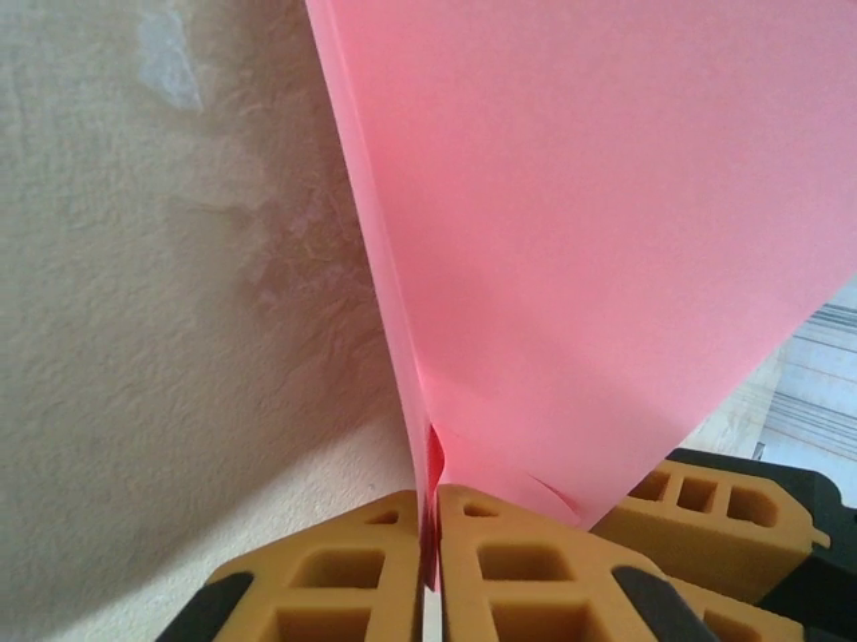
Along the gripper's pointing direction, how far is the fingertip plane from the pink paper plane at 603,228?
2.0 centimetres.
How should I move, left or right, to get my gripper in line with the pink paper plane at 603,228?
Right.
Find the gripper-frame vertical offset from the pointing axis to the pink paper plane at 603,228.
4.6 centimetres up.
